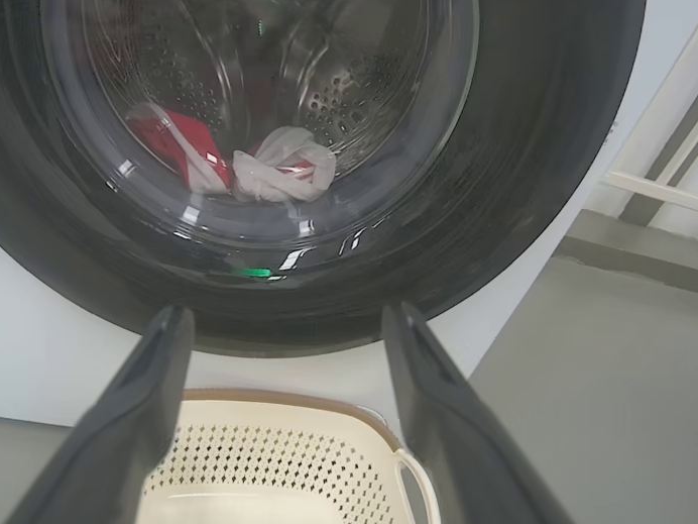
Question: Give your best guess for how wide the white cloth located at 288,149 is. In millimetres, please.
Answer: About 99 mm

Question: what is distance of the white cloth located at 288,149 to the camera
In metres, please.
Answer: About 0.484 m

